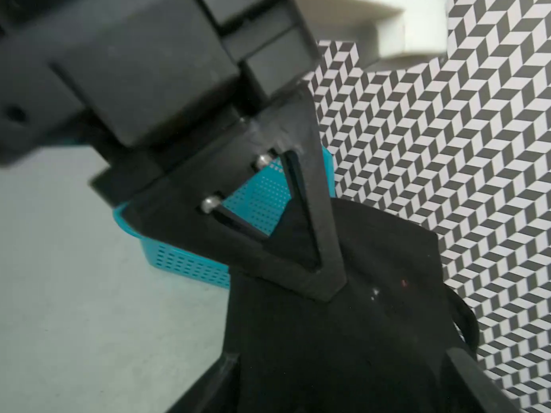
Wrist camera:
Range to the point at (58, 236) (millimetres)? A rough figure will do. Leave out the unit.
377

Judging by depth only, is the point at (49, 219) nearer to the viewer than the point at (416, 122)? Answer yes or no.
yes

How far from the camera would you say the point at (523, 95) is (millimetres)? A rough figure will do. Leave out the unit.
359

How far away does the point at (109, 295) sit from the point where this was shot (millimetres)? A rough figure will do. Leave out the unit.
356

The point at (49, 219) from the point at (398, 151), distance (millimetres)? A rough figure will do. Leave out the unit.
557

